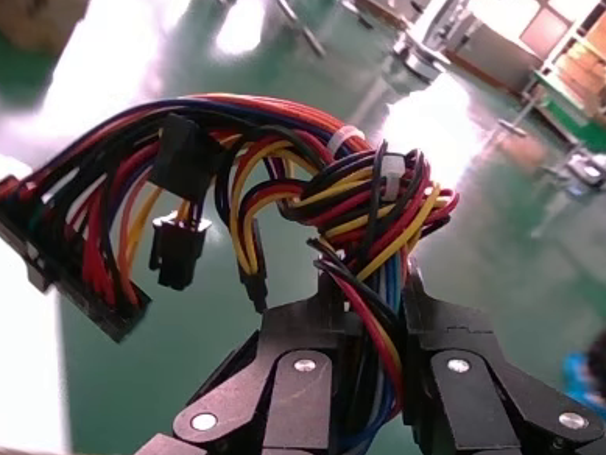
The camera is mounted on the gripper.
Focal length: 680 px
sensor-to-surface at column 296, row 388 distance (cm):
10
the surface at column 327, row 366 distance from lens (cm):
11
the surface at column 259, row 423 depth from viewpoint (cm):
10
range the surface at column 193, row 433 to the surface at column 296, row 388 (cm):
2
Distance (the surface at column 528, row 415, the surface at column 327, row 366) (cm):
3
estimated depth of the surface at column 193, row 433 (cm):
10
